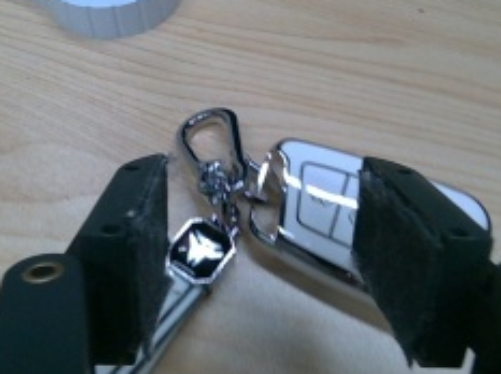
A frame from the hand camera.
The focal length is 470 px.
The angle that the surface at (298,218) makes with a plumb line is 71 degrees.
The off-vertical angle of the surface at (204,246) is 84 degrees.
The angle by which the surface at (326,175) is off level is 3 degrees.
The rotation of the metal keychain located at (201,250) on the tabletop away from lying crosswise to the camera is 88 degrees.
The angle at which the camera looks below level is 59 degrees.
